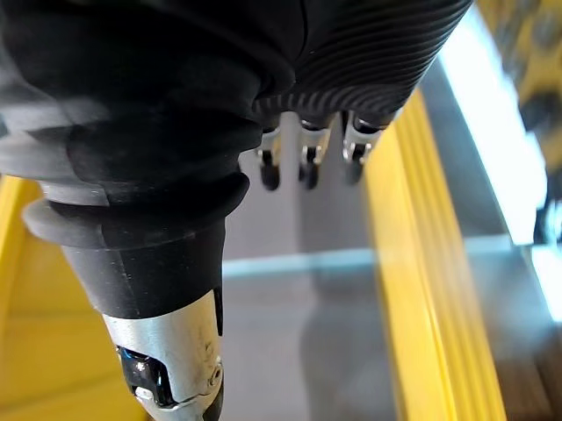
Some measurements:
Query: Which is the closer of the two, pixel <135, 251> or pixel <216, 329>?
Options: pixel <216, 329> | pixel <135, 251>
Result: pixel <135, 251>
Query: Which is closer: pixel <318, 71>, pixel <51, 160>?
Options: pixel <51, 160> | pixel <318, 71>
Result: pixel <51, 160>
Query: depth check: pixel <313, 76> vs pixel <168, 155>, which is farther
Options: pixel <313, 76> | pixel <168, 155>
Result: pixel <313, 76>
Query: What depth would a depth sensor at the camera report for pixel <118, 291>?
Options: 2.4 cm | 7.0 cm | 4.1 cm
Result: 7.0 cm
Query: I'd like to know the distance between pixel <216, 329> and pixel <135, 251>.
Options: 4.6 cm | 2.9 cm | 1.8 cm | 1.1 cm
Result: 4.6 cm
Query: Next, the distance between pixel <318, 71> and pixel <168, 155>.
Options: 22.6 cm | 10.7 cm | 2.4 cm | 5.1 cm
Result: 5.1 cm
Query: What's the as-the-crow-flies distance from pixel <118, 291> to pixel <313, 76>?
Options: 38.8 cm | 17.7 cm | 8.1 cm | 3.7 cm
Result: 8.1 cm
